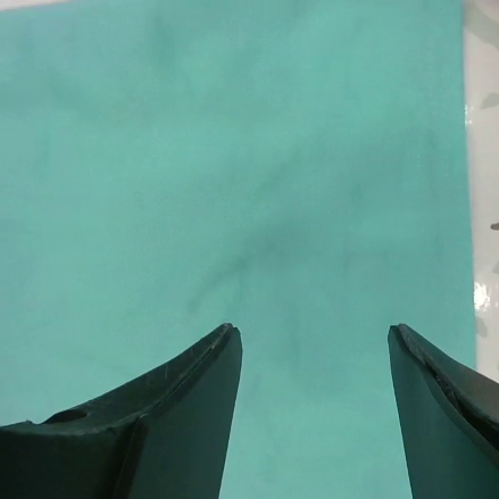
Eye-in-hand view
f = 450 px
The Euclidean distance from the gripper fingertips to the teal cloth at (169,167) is 14.2 cm.
